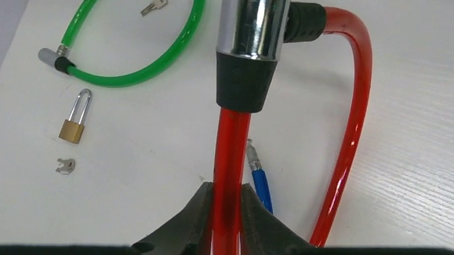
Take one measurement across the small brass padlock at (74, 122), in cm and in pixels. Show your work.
True span ≈ 7.4 cm
Opposite edges: (68, 141), (87, 89)
Span in pixels = √((87 - 68)² + (141 - 89)²) = 55 px
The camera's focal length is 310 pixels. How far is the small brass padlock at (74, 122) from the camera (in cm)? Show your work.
Depth = focal length · true span / span in pixels = 310 · 7.4 / 55 = 41.7 cm
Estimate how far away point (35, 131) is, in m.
0.437
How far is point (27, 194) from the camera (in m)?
0.423
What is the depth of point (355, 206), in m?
0.256
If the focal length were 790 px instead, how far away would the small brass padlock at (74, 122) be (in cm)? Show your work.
Depth = focal length · true span / span in pixels = 790 · 7.4 / 55 = 106.3 cm
